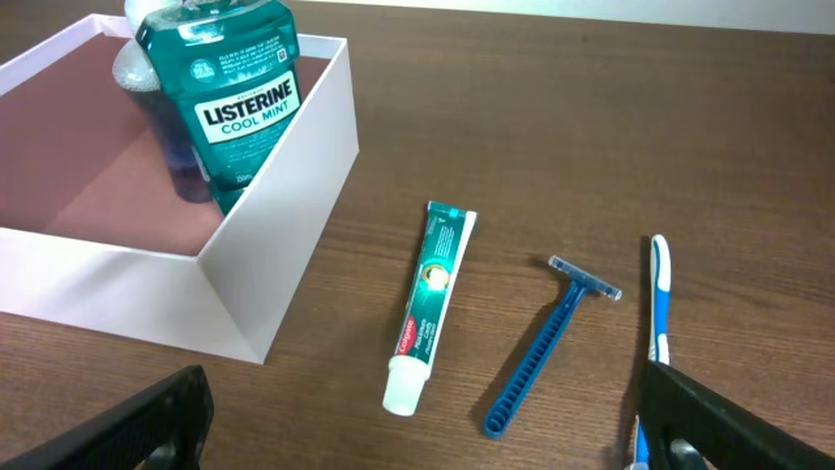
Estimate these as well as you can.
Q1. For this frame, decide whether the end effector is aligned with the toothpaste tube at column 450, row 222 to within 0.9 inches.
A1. no

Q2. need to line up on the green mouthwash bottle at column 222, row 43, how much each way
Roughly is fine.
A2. left by 4 inches, up by 3 inches

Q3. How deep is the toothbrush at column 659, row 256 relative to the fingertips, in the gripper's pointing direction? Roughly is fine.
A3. roughly 6 inches

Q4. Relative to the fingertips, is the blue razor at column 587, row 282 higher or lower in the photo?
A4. higher

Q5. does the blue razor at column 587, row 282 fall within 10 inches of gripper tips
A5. yes

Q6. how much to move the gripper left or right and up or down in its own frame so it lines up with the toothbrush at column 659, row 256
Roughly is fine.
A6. right by 6 inches, down by 2 inches

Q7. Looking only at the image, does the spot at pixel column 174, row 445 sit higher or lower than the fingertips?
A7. lower

